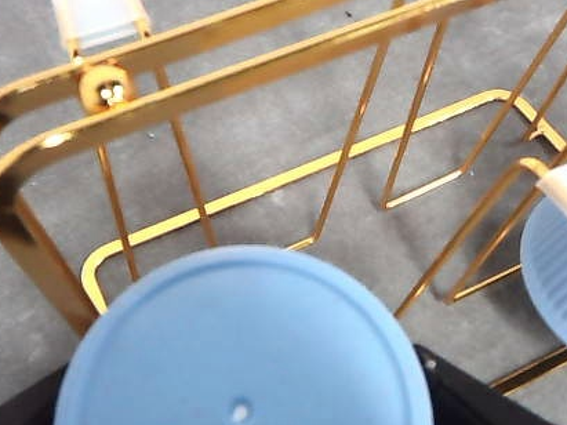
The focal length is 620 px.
[request] Checking: how far is the spot at pixel column 117, row 130 from my camera right now? [cm]
[reply] Around 10.7 cm
[request] What's the z-distance of the spot at pixel column 295, row 169 from the camera? [cm]
[reply] Around 30.5 cm
[request] Please tell me the depth of the spot at pixel column 451, row 392 as seen from the camera. [cm]
[reply] Around 10.8 cm
[request] Find the distance between the spot at pixel column 18, row 271 and the camera. [cm]
[reply] Around 27.4 cm
[request] Is it the case that the spot at pixel column 355, row 175 lies farther from the camera than the spot at pixel column 562, row 291? (yes/no)
[reply] Yes
[request] I want to know how far the spot at pixel column 484, row 373 is from the camera. [cm]
[reply] Around 26.0 cm
[request] So how far is the spot at pixel column 484, row 373 from the spot at pixel column 562, row 291? [cm]
[reply] Around 5.2 cm
